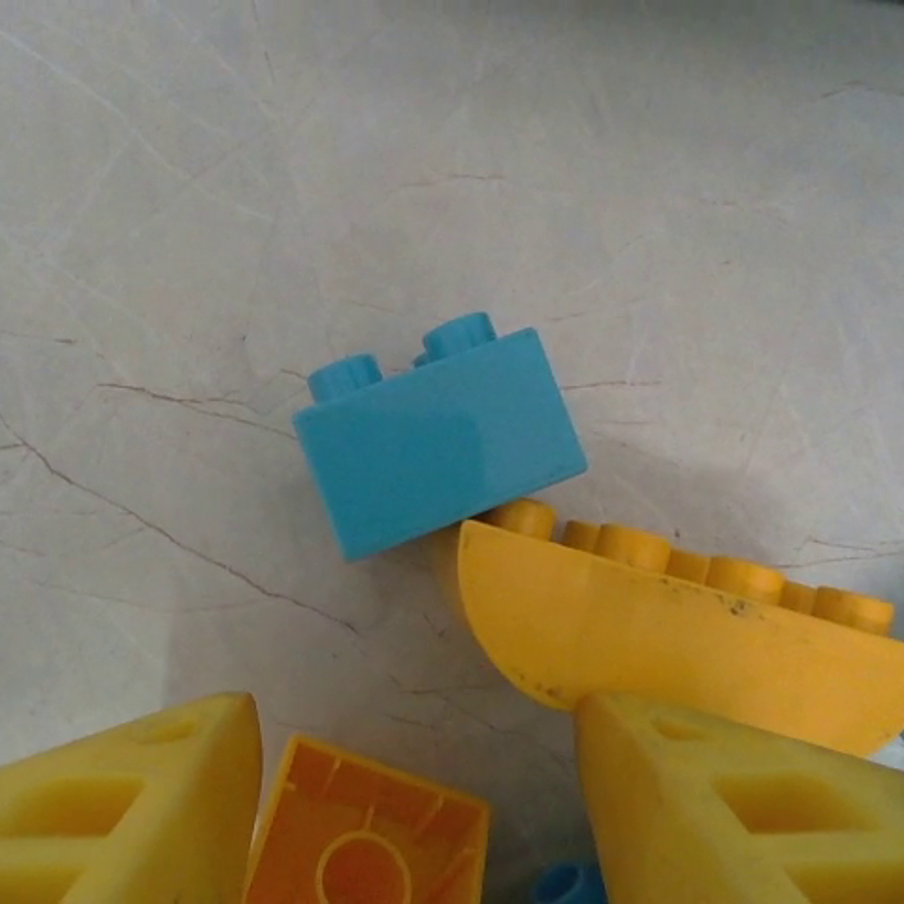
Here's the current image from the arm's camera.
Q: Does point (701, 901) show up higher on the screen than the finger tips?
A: no
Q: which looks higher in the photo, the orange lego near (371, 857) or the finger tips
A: the finger tips
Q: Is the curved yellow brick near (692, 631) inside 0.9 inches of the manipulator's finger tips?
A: no
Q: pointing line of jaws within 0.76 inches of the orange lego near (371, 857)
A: no
